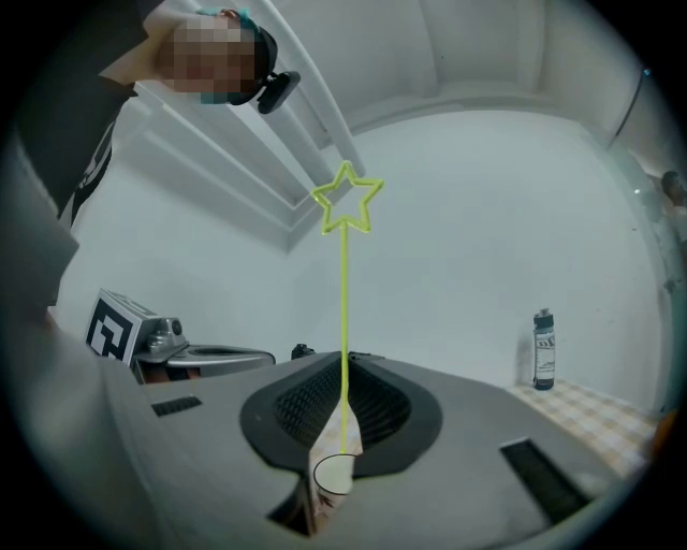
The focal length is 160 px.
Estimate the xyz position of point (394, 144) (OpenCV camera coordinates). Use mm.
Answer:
(316, -819, 847)

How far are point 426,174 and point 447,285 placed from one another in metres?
0.57

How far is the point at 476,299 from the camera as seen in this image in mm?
499

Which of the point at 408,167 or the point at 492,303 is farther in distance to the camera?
the point at 408,167

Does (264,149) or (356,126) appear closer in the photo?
(264,149)

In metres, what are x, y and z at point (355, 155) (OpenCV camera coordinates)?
(0.060, -0.633, 0.756)

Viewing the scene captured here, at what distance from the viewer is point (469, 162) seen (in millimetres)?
621

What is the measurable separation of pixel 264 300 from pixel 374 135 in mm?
1282

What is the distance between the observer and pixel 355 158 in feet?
2.54

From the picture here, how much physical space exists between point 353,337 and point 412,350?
0.795 ft

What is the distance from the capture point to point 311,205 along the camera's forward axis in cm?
97.6

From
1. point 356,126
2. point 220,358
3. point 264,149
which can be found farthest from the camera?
point 356,126

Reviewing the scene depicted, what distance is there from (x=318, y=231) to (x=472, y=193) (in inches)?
31.83

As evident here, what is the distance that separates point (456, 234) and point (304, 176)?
91.4 centimetres

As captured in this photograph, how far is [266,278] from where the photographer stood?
2.565 ft

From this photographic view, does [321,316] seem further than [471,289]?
Yes

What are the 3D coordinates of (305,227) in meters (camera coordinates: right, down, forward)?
(-0.237, -0.279, 0.943)

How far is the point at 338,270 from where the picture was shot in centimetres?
76.8

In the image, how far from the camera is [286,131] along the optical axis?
0.60 meters

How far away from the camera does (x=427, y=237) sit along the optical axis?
0.63 metres

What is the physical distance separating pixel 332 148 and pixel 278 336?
134.5 cm

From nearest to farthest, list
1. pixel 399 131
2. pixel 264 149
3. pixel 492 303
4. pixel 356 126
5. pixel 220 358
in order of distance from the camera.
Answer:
pixel 220 358 < pixel 492 303 < pixel 264 149 < pixel 399 131 < pixel 356 126

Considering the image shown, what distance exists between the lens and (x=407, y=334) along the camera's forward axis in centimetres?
57.2
